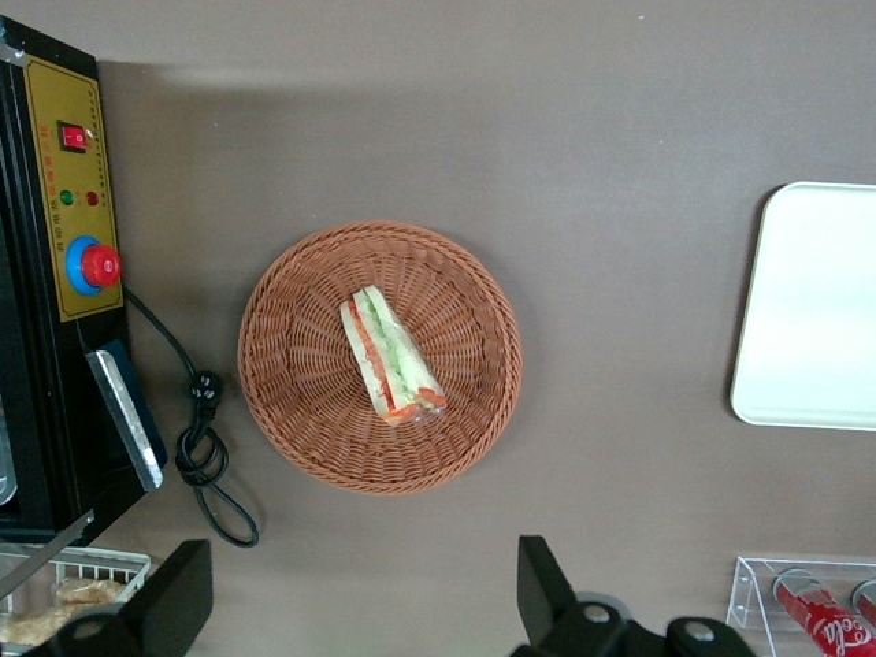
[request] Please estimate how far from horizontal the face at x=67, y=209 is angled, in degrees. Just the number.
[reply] 85
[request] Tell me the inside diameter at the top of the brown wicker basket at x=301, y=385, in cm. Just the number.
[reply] 27.4
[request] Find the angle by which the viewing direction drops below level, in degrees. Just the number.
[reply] 78
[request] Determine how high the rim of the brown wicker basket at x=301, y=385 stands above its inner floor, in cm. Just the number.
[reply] 4.2
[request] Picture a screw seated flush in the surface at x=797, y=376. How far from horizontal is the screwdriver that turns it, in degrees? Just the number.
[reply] 89
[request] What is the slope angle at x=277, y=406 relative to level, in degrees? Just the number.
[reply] 55
